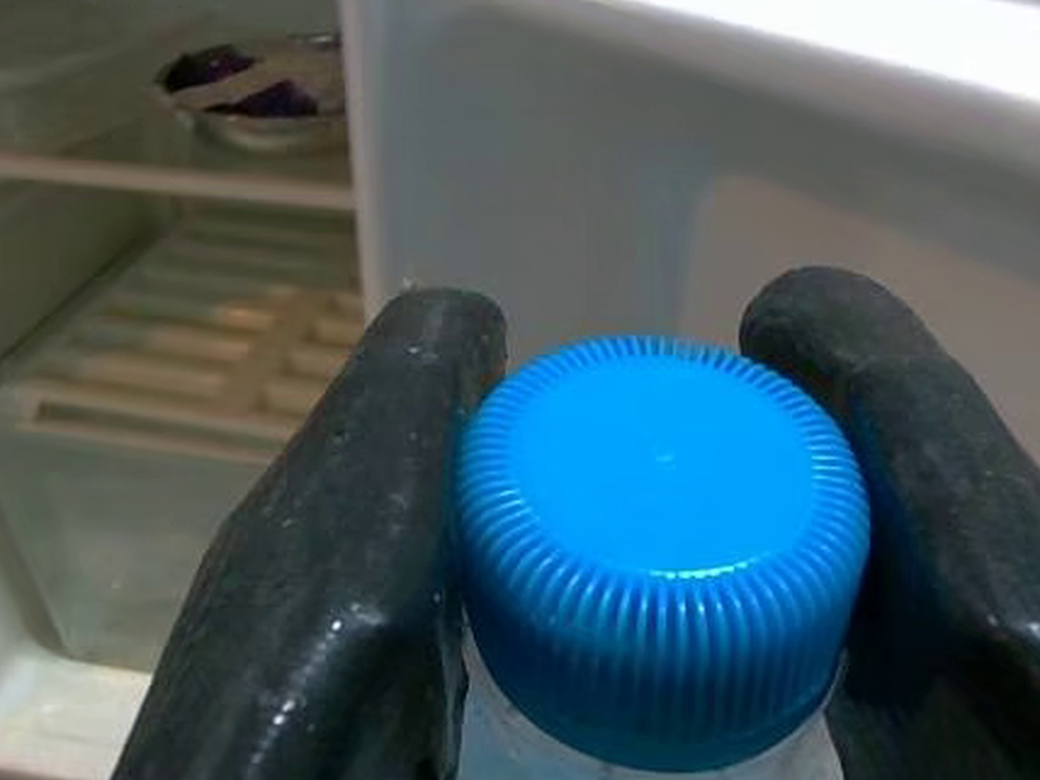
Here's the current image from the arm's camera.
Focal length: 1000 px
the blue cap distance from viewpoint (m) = 0.07
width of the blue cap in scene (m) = 0.03
